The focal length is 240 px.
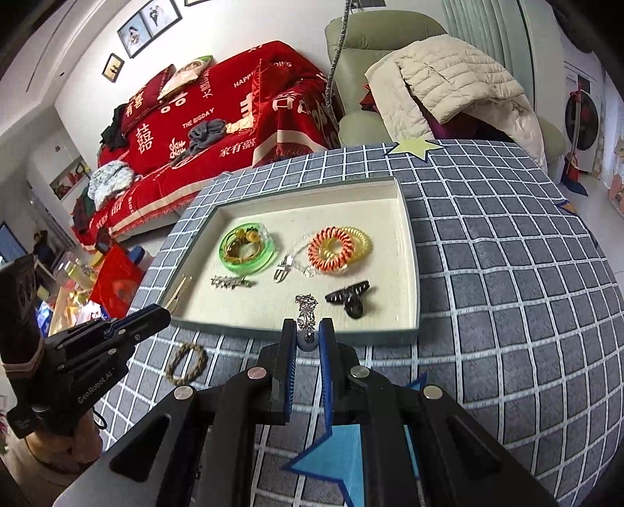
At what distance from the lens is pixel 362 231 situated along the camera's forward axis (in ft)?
0.929

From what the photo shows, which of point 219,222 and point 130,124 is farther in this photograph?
point 130,124

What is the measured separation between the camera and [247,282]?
0.917ft

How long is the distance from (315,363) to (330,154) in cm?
39.6

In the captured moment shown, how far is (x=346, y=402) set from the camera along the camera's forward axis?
0.069 metres

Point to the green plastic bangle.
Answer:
(248,250)

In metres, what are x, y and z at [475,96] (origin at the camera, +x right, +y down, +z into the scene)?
(0.417, -0.417, 0.361)

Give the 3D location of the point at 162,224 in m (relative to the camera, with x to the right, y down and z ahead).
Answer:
(-1.039, -0.308, 1.507)

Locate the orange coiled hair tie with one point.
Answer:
[332,250]

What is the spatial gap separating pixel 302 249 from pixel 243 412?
0.239 m

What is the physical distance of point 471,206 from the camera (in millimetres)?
255

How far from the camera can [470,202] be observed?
0.260 m

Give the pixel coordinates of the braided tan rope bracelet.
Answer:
(186, 363)

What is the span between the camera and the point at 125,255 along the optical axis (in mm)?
532

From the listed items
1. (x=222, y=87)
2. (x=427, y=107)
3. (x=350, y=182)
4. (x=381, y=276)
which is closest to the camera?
(x=381, y=276)

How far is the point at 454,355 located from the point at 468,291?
0.065 metres

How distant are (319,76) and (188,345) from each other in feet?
5.247

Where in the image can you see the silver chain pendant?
(306, 308)

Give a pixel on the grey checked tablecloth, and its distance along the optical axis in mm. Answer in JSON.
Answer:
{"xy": [507, 296], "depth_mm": 170}

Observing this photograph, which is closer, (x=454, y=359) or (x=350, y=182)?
(x=454, y=359)

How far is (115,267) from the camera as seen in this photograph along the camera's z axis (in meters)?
0.497

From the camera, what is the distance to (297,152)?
90.3cm
